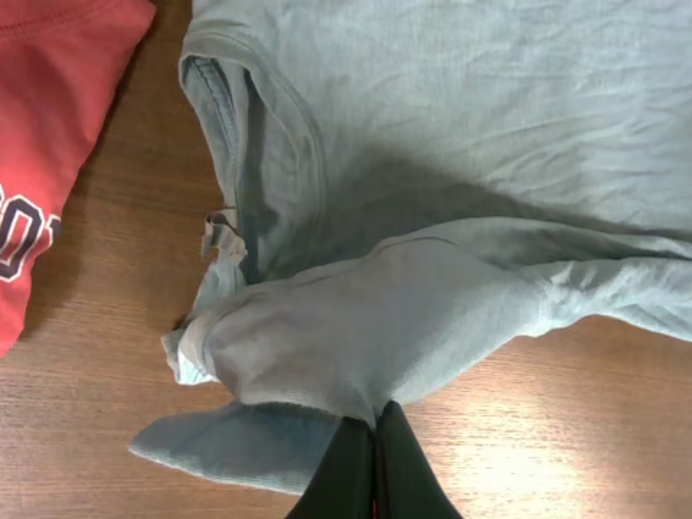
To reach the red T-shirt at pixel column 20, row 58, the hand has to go left.
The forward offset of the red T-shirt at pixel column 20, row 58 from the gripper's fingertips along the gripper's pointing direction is 16.6 cm.
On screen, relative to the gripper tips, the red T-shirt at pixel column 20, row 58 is higher.
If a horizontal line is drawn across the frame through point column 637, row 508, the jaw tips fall above it.
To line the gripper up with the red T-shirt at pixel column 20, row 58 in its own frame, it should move 16.8 cm left and 6.2 cm up.
